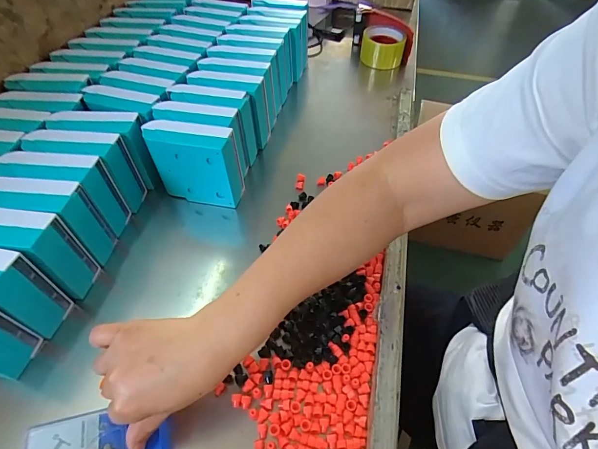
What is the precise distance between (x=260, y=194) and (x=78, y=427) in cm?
38.6

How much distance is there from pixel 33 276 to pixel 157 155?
195mm

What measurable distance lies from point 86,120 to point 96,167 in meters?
0.10

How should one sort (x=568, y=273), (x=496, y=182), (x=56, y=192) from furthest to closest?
(x=56, y=192) → (x=496, y=182) → (x=568, y=273)

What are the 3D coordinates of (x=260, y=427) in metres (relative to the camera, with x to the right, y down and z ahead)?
(-0.035, 0.187, 0.326)

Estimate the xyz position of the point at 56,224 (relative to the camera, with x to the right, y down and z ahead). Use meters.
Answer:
(-0.248, 0.000, 0.375)

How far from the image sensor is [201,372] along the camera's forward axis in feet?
0.91

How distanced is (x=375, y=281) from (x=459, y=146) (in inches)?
8.13

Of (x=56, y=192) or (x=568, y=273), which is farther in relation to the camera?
(x=56, y=192)

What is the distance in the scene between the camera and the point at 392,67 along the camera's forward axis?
72.9 centimetres

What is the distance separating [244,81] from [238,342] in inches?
15.42

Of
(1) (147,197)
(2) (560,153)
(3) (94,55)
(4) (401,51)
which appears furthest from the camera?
(4) (401,51)

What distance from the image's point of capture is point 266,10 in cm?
69.5

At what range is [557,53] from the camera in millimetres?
214

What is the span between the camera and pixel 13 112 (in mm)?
483

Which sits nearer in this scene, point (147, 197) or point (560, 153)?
point (560, 153)

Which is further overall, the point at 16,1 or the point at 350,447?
the point at 16,1

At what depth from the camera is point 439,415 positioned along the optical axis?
1.239ft

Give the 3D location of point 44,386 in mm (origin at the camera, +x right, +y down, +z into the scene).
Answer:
(-275, 176, 394)

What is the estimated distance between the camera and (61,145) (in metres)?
0.44

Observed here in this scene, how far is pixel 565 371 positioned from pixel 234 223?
1.440 ft

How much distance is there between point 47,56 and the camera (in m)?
0.59

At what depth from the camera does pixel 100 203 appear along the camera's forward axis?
440 mm
